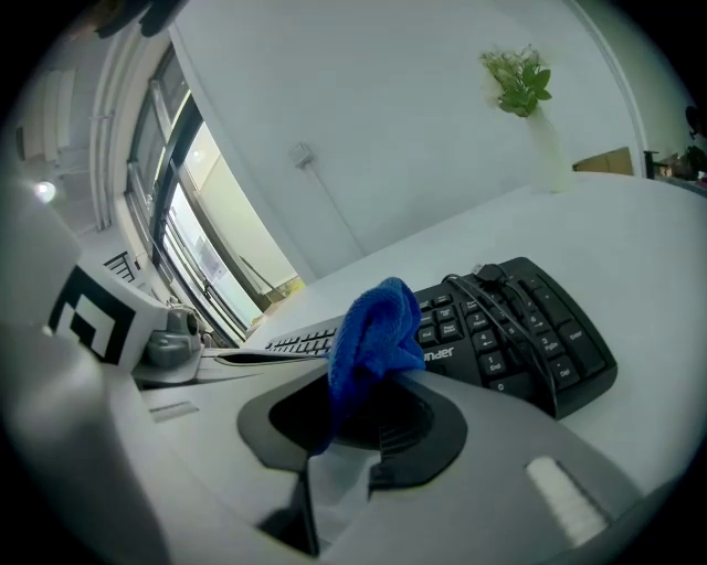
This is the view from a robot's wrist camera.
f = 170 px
Of the cloth at 373,331 and the spot at 434,369, the one nearer the lens is the cloth at 373,331.
distance from the cloth at 373,331 to the spot at 343,232 is roughly 67.2 cm
In the real scene, the spot at 487,249 and the spot at 284,296 are separated by 109.0 cm, point to point.
Between the spot at 392,251 and the spot at 434,369, the distance is 39.9 cm.
The camera's distance to the spot at 343,232 comes out to 70.8 cm.
Of the spot at 392,251 and the spot at 284,296, the one with the larger depth is the spot at 284,296.
The estimated depth of the spot at 487,249 from the camera is 20.9 cm.
